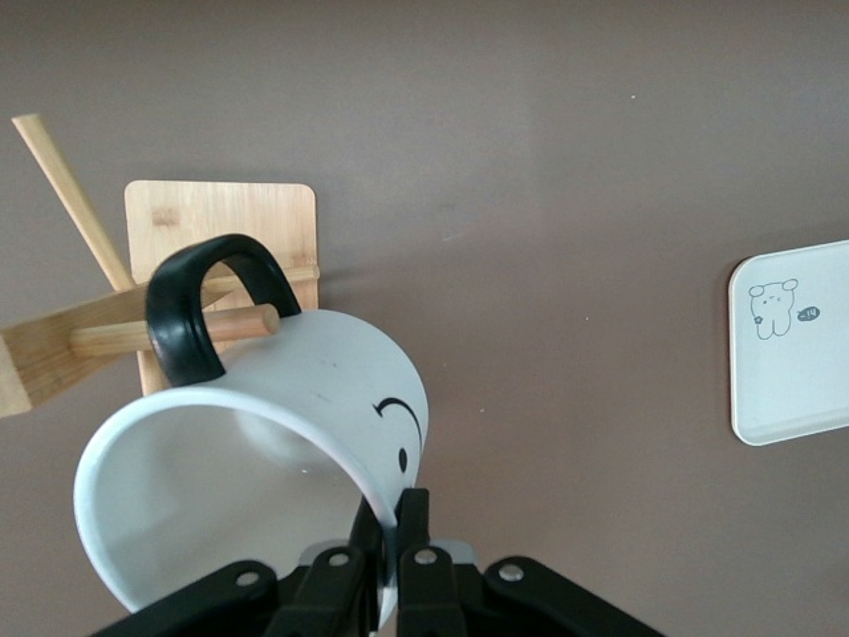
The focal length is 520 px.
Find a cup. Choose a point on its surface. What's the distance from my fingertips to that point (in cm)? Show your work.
Where the fingertips would meet: at (396, 518), depth ~ 16.4 cm
Cup: at (252, 461), depth ~ 21.3 cm
Forward = object depth - fingertip depth = 21.3 - 16.4 = 4.9 cm
Right of the fingertips ~ -6.3 cm
Down from the fingertips ~ -0.5 cm
Straight-line distance = sqrt(forward**2 + right**2 + down**2) = sqrt(4.9**2 + (-6.3)**2 + (-0.5)**2) = 8.0 cm
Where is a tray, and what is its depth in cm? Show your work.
Pixel: (788, 299)
Edges: (789, 251), (789, 438)
Size in pixels = 438 - 251 = 187 px
Real size ~ 21.8 cm
Distance from the camera = focal length * real size / size in pixels = 520 * 21.8 / 187 = 60.6 cm
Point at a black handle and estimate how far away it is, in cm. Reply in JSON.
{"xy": [178, 332], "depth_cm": 13.3}
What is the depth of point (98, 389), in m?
0.473
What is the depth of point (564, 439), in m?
0.554
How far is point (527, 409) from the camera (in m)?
0.541
